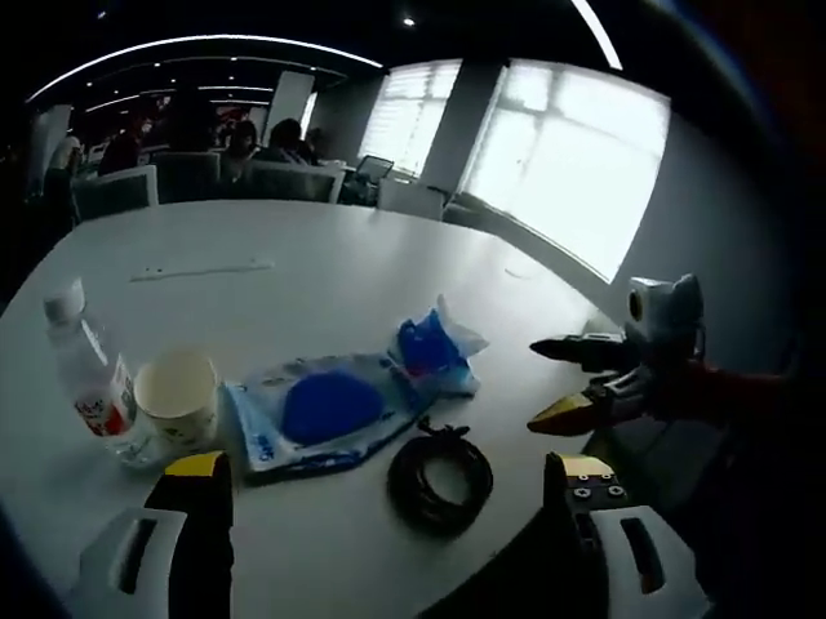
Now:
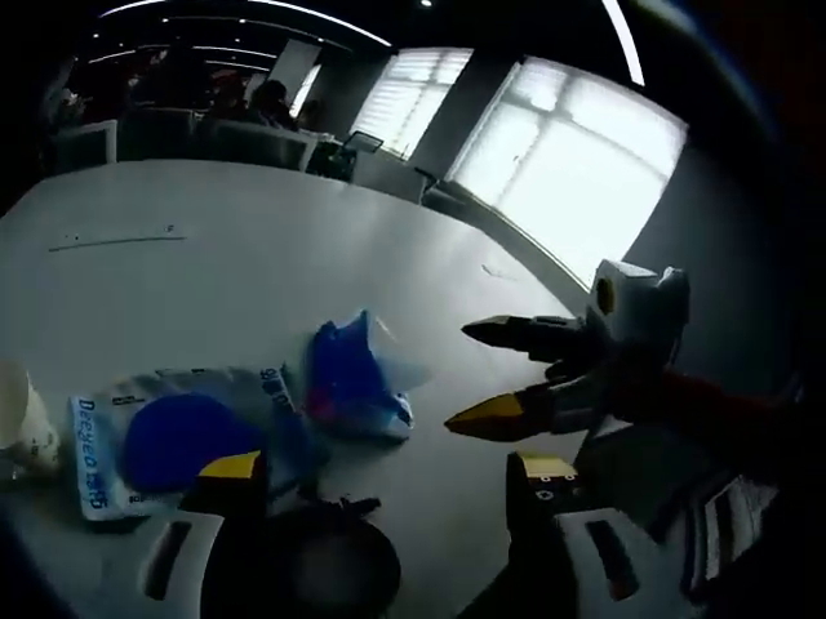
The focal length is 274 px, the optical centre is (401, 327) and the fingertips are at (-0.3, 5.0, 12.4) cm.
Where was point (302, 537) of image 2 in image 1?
[425, 455]
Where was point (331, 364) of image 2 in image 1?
[416, 348]
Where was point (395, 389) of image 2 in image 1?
[466, 356]
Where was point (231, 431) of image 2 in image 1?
[366, 395]
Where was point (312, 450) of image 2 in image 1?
[423, 400]
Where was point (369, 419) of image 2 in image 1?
[452, 378]
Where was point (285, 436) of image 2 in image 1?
[402, 394]
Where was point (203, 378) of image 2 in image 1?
[335, 361]
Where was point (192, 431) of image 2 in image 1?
[337, 396]
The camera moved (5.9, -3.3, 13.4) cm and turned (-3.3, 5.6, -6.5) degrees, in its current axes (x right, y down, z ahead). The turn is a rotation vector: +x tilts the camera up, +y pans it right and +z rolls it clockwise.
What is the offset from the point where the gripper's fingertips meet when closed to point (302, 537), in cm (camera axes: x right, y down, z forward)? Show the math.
Match in image 1: (425, 455)
Lens distortion: too large to triangulate
Estimated depth ≈ 15.4 cm
Right of the camera ≈ -7.5 cm
Down from the camera ≈ 16.1 cm
Offset = (right, down, depth) - fingertips = (-7.5, 16.1, 15.4) - (-0.3, 5.0, 12.4) = (-7.2, 11.1, 3.0) cm
Between the fingers? no
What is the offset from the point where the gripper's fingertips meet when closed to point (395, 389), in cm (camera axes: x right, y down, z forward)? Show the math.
Match in image 1: (466, 356)
Lens distortion: small
Without the rotation = (466, 356) rotated by (3.3, -5.6, 6.5) degrees = (435, 345)
Disparity in y = 345 - 389 = -44 px
Pixels from centre = 345 - 327 = 18 px
Depth = (focal length × move down - pixels from centre × move ahead) / disparity = (274 × (-3.3) - 18 × 13.4) / (-44) = (-904.2 - 241.2) / (-44) = -1145.4 / (-44) = 26.0 cm
Right of the camera = (x - centre x) × depth / focal length = (395 - 401) × 26.0 / 274 = -0.6 cm
Down from the camera = (y - centre y) × depth / focal length = (389 - 327) × 26.0 / 274 = 5.9 cm
Offset = (right, down, depth) - fingertips = (-0.6, 5.9, 26.0) - (-0.3, 5.0, 12.4) = (-0.3, 0.9, 13.6) cm
Between the fingers? no
